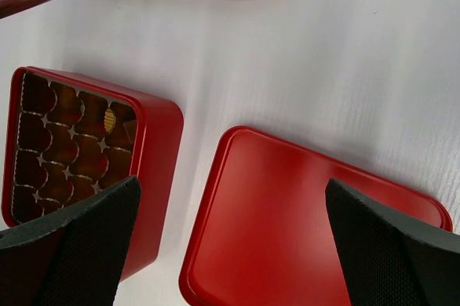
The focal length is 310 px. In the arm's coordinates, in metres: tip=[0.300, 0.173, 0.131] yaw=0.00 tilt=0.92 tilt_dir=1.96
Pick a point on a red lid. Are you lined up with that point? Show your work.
Red lid: at (261, 272)
Where the gripper would land if lowered straight down: (296, 163)
Gap right in the picture: about -0.031 m
Gap up in the picture: about -0.101 m
Picture right, in the arm's axes = (cos(yaw), sin(yaw)) = (cos(0.00), sin(0.00)) = (1.000, 0.000)
Picture up, in the arm's axes = (-sin(yaw), cos(yaw)) = (0.000, 1.000)
Move = gap right * picture right + gap up * picture up = -0.031 * (1.000, 0.000) + (-0.101) * (0.000, 1.000) = (-0.031, -0.101) m
Target = tip + move = (0.300, 0.173) + (-0.031, -0.101) = (0.269, 0.072) m
Length of the move = sqrt((-0.031)^2 + (-0.101)^2) = 0.106 m
Lined up (within 0.02 m)? 0.106 >= 0.02, so no
